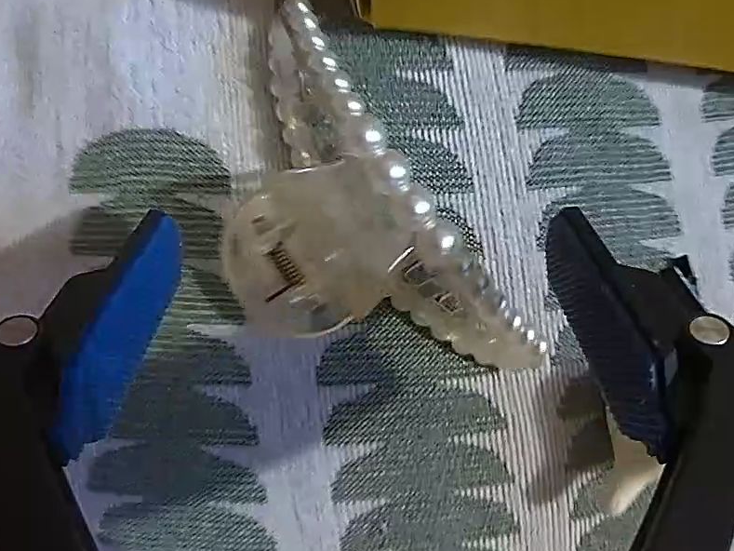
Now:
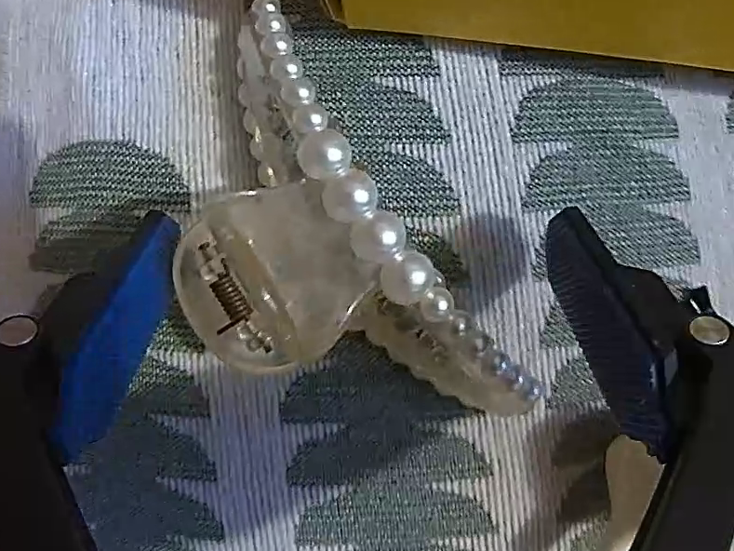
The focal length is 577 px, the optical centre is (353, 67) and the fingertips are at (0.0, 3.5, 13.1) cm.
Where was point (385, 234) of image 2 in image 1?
[418, 205]
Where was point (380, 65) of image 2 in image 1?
[400, 60]
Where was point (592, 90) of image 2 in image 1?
[584, 83]
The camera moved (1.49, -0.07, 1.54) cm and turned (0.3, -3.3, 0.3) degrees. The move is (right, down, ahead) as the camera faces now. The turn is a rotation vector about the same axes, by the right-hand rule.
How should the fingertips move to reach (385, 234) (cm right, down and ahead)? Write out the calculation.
Match in image 1: (418, 205)
Lens distortion: small
With the camera's turn undone = (418, 205) rotated by (-0.3, 3.3, -0.3) degrees = (453, 209)
Parallax in x = 453 − 385 = 68 px
Pixels from centre = 453 − 353 = 100 px
Depth = (focal length × move right − pixels from centre × move ahead) / parallax = (577 × 1.49 − 100 × 1.54) / 68 = (859.73 − 154) / 68 = 705.73 / 68 = 10.4 cm
Right of the camera = (x − centre x) × depth / focal length = (385 − 353) × 10.4 / 577 = 0.6 cm
Down from the camera = (y − centre y) × depth / focal length = (234 − 67) × 10.4 / 577 = 3.0 cm
Offset = (right, down, depth) − fingertips = (0.6, 3.0, 10.4) − (0.0, 3.5, 13.1) = (0.6, -0.5, -2.7) cm
If I closed now, would that point be between the fingertips? maybe
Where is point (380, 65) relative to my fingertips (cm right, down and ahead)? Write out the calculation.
Match in image 1: (400, 60)
Lens distortion: small
With the camera's turn undone = (400, 60) rotated by (-0.3, 3.3, -0.3) degrees = (434, 63)
Parallax in x = 434 − 380 = 54 px
Pixels from centre = 434 − 353 = 81 px
Depth = (focal length × move right − pixels from centre × move ahead) / parallax = (577 × 1.49 − 81 × 1.54) / 54 = (859.73 − 124.74) / 54 = 734.99 / 54 = 13.6 cm
Right of the camera = (x − centre x) × depth / focal length = (380 − 353) × 13.6 / 577 = 0.6 cm
Down from the camera = (y − centre y) × depth / focal length = (65 − 67) × 13.6 / 577 = 0.0 cm
Offset = (right, down, depth) − fingertips = (0.6, 0.0, 13.6) − (0.0, 3.5, 13.1) = (0.6, -3.5, 0.5) cm
If I closed now, would that point be between the fingertips? no
